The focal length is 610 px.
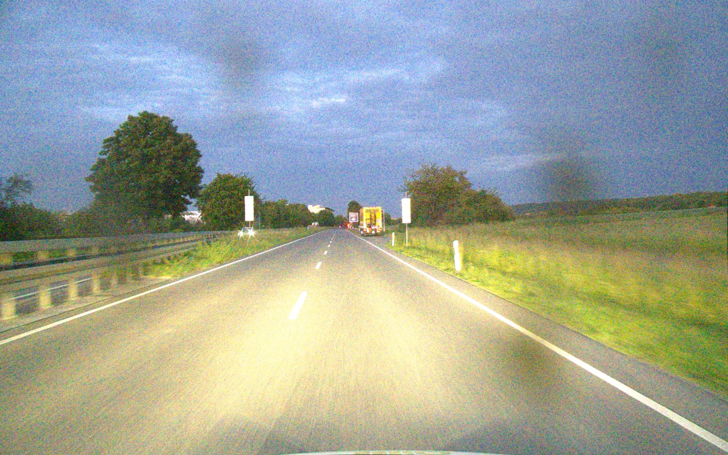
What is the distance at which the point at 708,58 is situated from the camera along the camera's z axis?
552cm

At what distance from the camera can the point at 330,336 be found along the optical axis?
874 centimetres

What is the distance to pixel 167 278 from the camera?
57.7ft

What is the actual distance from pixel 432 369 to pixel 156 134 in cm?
6318

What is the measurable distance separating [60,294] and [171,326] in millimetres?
5689

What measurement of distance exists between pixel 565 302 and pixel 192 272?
12735 mm

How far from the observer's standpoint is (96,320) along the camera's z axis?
9991 millimetres

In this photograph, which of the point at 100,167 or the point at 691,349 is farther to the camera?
the point at 100,167

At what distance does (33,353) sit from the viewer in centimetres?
740

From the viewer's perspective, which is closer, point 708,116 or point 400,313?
point 708,116

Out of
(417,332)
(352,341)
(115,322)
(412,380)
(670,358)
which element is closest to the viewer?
(412,380)

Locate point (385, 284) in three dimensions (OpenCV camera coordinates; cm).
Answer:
(40, 153, 1625)

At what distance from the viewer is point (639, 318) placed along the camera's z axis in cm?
979

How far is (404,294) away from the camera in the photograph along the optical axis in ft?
45.6

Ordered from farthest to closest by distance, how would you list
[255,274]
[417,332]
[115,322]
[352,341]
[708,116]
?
[255,274] > [115,322] > [417,332] > [352,341] > [708,116]

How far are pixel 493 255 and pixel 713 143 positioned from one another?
17169mm

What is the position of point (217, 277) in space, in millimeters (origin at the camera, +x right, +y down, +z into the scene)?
(-4596, 1548, 18391)

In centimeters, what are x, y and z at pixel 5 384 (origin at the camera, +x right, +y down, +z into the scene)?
(-353, 149, 594)

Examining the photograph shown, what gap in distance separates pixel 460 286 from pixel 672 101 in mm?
10273

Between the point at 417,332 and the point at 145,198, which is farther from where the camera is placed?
the point at 145,198

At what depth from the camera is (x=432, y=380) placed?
20.4 feet

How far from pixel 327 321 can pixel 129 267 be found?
7268 mm

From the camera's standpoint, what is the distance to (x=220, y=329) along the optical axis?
9.22m
